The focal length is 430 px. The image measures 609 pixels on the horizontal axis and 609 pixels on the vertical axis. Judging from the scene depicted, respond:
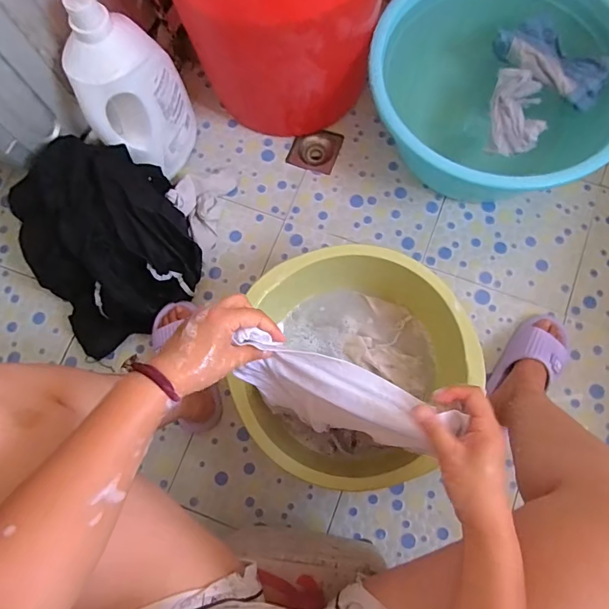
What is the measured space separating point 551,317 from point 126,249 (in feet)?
2.65

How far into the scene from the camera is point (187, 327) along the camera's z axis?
1.274ft

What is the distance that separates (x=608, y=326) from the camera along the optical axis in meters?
0.81

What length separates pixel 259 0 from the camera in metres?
0.62

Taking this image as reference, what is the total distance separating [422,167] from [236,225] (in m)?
0.41

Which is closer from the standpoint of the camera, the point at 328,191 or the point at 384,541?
the point at 384,541

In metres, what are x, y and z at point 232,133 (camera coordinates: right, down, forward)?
(-0.156, -0.374, 0.981)

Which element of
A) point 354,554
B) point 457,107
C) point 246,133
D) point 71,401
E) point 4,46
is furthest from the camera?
point 246,133

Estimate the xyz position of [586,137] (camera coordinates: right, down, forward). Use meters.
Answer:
(0.496, -0.291, 0.752)

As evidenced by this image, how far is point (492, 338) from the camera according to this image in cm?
82.1

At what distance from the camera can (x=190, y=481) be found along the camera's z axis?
78.7 centimetres

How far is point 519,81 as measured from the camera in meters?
0.77

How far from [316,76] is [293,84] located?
42mm

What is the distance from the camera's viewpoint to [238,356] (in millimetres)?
406

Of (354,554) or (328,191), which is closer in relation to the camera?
(354,554)

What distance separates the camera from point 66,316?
34.61 inches

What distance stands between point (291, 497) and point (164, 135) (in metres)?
0.73

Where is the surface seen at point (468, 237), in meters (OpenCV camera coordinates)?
(0.338, -0.136, 0.878)

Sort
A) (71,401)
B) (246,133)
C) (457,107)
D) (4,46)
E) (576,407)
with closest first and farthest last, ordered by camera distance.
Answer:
(71,401) < (4,46) < (576,407) < (457,107) < (246,133)

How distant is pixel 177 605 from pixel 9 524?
200mm

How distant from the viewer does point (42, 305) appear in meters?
0.89

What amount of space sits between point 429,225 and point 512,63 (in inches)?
12.41

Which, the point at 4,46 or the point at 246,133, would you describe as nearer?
the point at 4,46
